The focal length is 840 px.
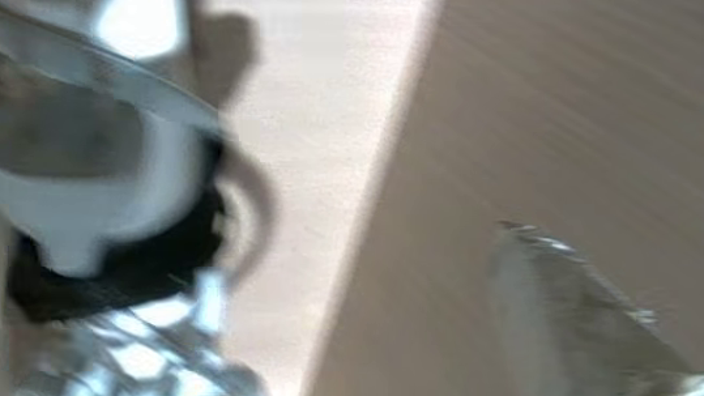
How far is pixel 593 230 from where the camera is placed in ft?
1.114

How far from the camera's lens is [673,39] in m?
0.307

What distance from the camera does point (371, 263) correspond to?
17.08 inches

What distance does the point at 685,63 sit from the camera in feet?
1.005

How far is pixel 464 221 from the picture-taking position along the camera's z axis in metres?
0.388
